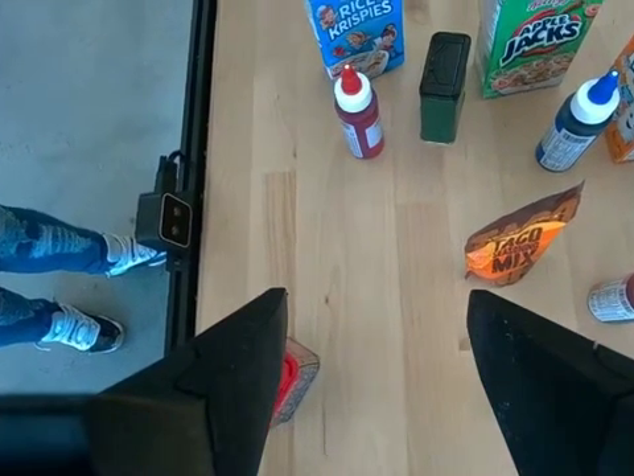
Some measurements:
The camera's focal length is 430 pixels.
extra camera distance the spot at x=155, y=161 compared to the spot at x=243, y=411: 1401 mm
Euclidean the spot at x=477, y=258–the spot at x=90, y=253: 1178 mm
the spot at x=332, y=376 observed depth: 368 mm
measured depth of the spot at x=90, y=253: 1216 mm
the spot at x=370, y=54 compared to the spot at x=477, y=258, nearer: the spot at x=477, y=258
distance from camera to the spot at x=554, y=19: 305 mm
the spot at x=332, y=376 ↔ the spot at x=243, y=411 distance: 308 mm
